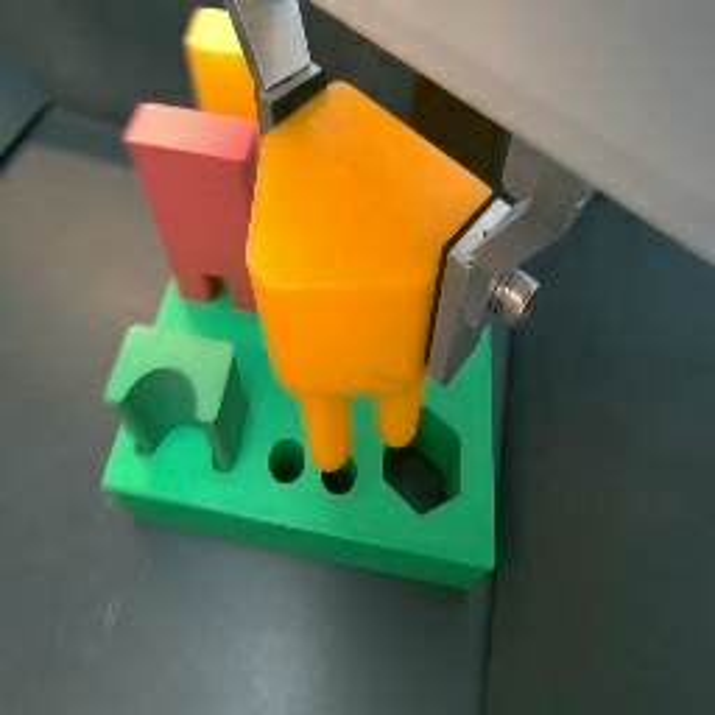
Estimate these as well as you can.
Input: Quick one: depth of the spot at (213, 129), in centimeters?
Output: 22.8 cm from the camera.
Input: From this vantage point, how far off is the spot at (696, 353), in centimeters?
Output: It's about 25.3 cm away.
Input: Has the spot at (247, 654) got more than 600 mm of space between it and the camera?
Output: No.
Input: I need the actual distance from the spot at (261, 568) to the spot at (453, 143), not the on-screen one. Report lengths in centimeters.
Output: I get 24.6 cm.
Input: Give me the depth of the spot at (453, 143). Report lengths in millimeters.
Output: About 289 mm from the camera.
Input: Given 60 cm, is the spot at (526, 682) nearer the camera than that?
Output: Yes.
